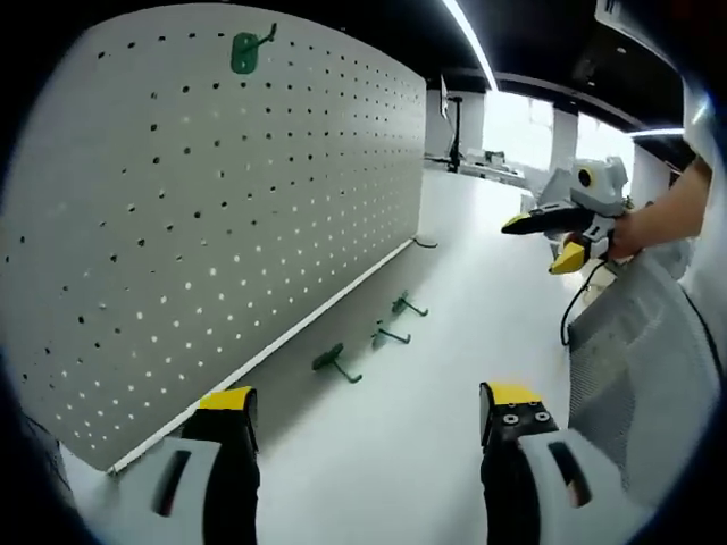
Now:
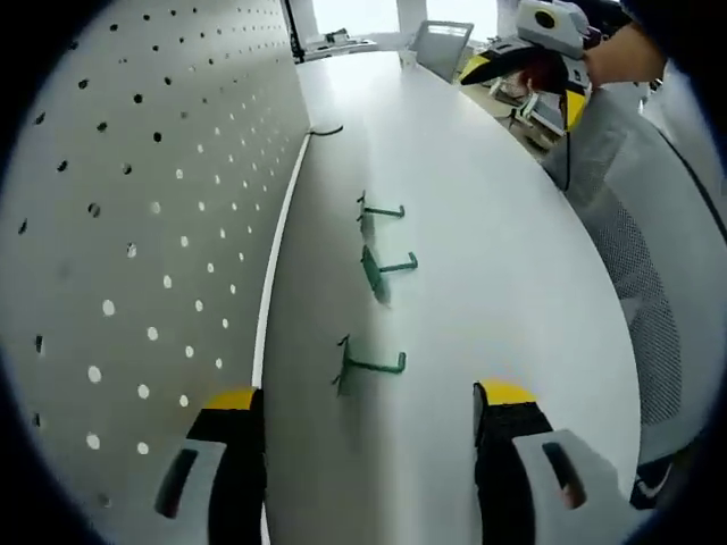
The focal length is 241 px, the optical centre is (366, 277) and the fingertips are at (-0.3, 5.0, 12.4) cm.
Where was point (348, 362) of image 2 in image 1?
[332, 359]
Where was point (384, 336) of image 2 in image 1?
[359, 362]
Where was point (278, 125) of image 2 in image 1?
[379, 213]
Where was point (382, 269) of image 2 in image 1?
[386, 333]
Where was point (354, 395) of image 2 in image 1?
[322, 377]
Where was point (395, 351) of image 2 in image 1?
[358, 372]
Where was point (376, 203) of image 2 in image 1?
[414, 300]
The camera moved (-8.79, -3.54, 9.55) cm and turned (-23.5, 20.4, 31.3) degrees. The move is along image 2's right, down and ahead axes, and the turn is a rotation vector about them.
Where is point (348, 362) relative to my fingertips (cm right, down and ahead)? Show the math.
In image 1: (332, 359)
Lens distortion: small
With the camera's turn undone = (332, 359) rotated by (23.5, -20.4, -31.3) degrees = (269, 293)
Parallax in x = 269 - 348 = -79 px
Pixels from centre = 269 - 366 = -97 px
Depth = (focal length × move right - pixels from centre × move ahead) / parallax = (241 × (-8.79) - (-97) × 9.55) / (-79) = (-2118.39 - (-926.35)) / (-79) = -1192.04 / (-79) = 15.1 cm
Right of the camera ≈ -1.2 cm
Down from the camera ≈ 5.6 cm
From the fingertips = (right, down, depth) - fingertips = (-1.2, 5.6, 15.1) - (-0.3, 5.0, 12.4) = (-0.9, 0.6, 2.7) cm
If I closed now, would that point be between the fingertips? no
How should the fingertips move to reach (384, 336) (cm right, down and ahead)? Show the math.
In image 1: (359, 362)
Lens distortion: small
With the camera's turn undone = (359, 362) rotated by (23.5, -20.4, -31.3) degrees = (294, 280)
Parallax in x = 294 - 384 = -90 px
Pixels from centre = 294 - 366 = -72 px
Depth = (focal length × move right - pixels from centre × move ahead) / parallax = (241 × (-8.79) - (-72) × 9.55) / (-90) = (-2118.39 - (-687.6)) / (-90) = -1430.79 / (-90) = 15.9 cm
Right of the camera = (x - centre x) × depth / focal length = (384 - 366) × 15.9 / 241 = 1.2 cm
Down from the camera = (y - centre y) × depth / focal length = (336 - 277) × 15.9 / 241 = 3.9 cm
From the fingertips = (right, down, depth) - fingertips = (1.2, 3.9, 15.9) - (-0.3, 5.0, 12.4) = (1.5, -1.1, 3.5) cm
If I closed now, would that point be between the fingertips? no
